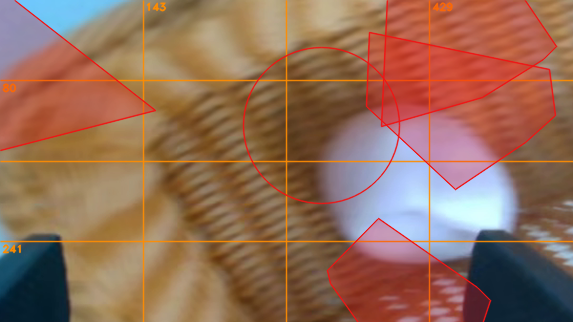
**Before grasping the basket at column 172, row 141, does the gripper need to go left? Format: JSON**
{"estimate": true}

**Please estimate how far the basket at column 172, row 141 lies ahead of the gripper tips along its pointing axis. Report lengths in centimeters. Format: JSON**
{"estimate_cm": 14.3}

